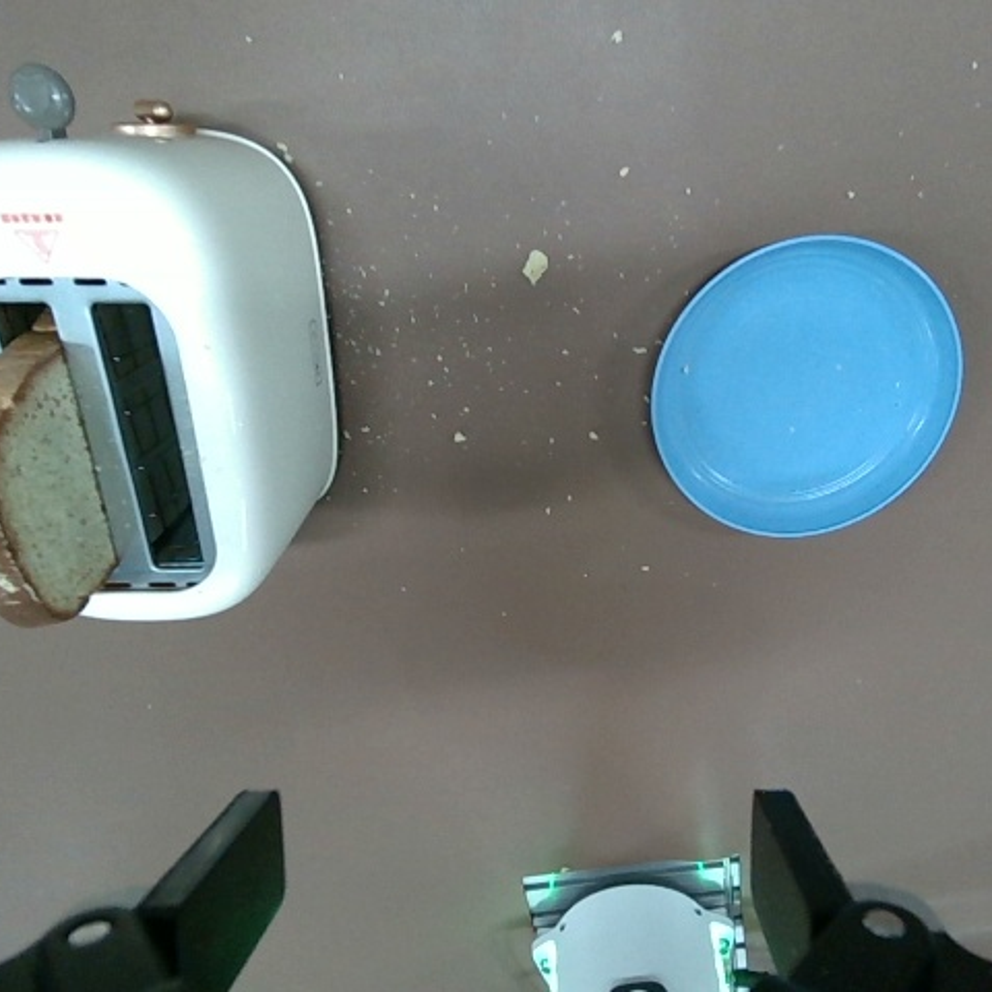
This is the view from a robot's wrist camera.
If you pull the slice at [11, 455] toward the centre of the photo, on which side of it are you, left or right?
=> Right
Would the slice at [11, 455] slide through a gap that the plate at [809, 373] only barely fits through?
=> Yes
